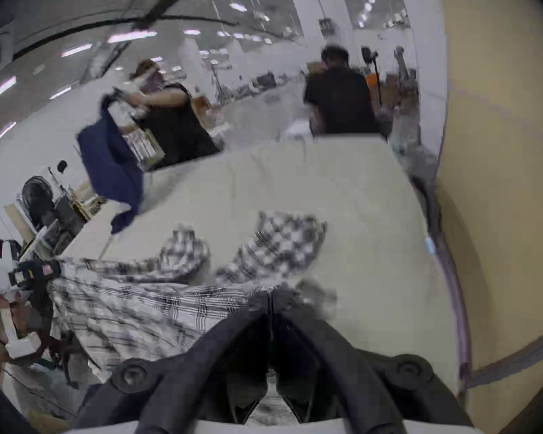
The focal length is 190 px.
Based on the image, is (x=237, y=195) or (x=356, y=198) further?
(x=237, y=195)

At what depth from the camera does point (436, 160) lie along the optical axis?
1216 mm

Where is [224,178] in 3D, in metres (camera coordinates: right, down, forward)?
(-0.210, -0.174, 0.847)

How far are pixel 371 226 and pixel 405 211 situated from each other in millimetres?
116

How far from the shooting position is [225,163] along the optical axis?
38.51 inches

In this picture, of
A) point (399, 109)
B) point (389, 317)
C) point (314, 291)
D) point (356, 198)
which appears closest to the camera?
point (389, 317)

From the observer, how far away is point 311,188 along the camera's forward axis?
24.47 inches

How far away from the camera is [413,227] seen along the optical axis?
40.7cm

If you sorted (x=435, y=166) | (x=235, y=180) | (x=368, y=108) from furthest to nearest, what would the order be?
(x=435, y=166) > (x=368, y=108) > (x=235, y=180)

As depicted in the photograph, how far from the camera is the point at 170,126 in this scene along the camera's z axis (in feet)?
3.92

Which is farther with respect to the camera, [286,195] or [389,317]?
[286,195]

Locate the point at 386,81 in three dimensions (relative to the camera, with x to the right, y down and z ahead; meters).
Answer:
(2.278, -2.636, 2.749)

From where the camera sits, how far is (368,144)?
757 millimetres

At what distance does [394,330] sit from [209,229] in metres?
0.56

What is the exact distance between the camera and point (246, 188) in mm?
727

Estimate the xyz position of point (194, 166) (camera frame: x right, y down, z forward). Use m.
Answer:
(-0.479, -0.311, 1.114)

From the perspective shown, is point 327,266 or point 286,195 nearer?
point 327,266

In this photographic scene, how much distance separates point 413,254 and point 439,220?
630mm

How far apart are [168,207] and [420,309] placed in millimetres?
954

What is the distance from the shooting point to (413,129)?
6.266ft

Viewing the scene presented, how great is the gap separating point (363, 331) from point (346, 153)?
0.68 meters

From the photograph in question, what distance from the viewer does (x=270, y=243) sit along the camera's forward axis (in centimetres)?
44.9

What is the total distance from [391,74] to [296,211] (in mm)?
4470
